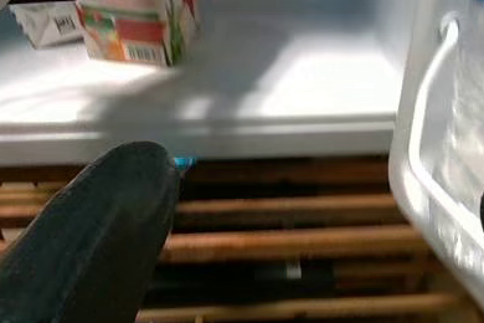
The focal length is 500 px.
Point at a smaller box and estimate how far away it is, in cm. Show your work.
Position in the image: (149, 27)
Opposite edges: (78, 11), (199, 32)
Span in the image = sqrt((199 - 78)^2 + (32 - 11)^2) = 123 px
Physical span: about 8.8 cm
Depth = focal length * physical span / span in the image = 500 * 8.8 / 123 = 35.8 cm
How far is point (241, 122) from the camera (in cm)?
32.9
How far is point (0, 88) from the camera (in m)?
0.330
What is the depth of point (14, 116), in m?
0.311
